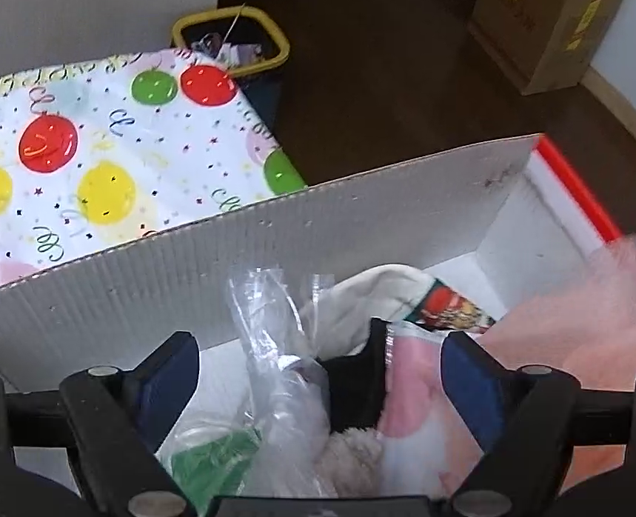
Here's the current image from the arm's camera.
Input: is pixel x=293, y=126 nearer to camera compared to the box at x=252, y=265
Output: no
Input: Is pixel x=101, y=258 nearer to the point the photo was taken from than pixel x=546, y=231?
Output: yes
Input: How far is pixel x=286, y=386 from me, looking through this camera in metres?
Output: around 0.20 m
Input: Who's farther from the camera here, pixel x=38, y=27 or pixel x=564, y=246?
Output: pixel x=38, y=27
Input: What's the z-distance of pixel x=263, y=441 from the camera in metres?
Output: around 0.19 m
